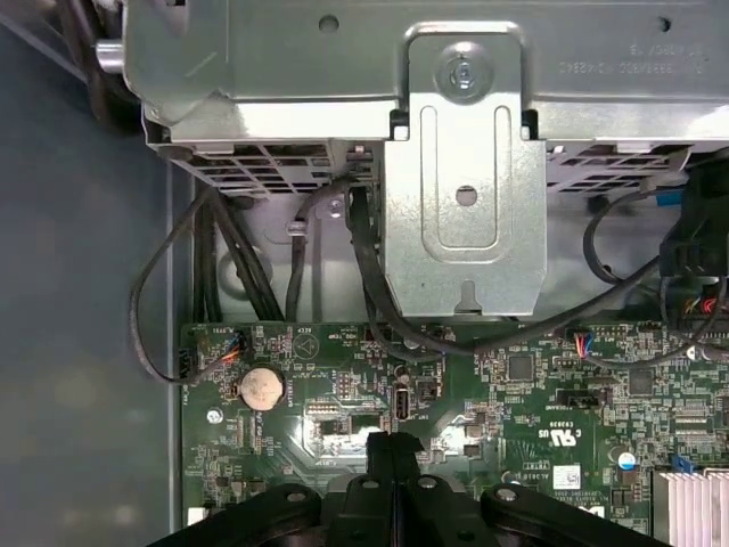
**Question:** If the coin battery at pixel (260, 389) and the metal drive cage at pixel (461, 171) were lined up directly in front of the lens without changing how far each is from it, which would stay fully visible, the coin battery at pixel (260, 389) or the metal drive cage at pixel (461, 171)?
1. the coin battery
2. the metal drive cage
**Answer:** 2

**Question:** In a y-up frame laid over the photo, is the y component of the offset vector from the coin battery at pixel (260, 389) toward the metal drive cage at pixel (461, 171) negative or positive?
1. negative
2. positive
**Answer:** 2

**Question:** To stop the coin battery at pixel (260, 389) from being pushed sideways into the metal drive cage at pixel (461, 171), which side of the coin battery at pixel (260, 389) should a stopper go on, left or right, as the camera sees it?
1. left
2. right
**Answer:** 2

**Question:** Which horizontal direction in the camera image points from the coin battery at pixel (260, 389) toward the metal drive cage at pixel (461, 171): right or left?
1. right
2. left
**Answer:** 1

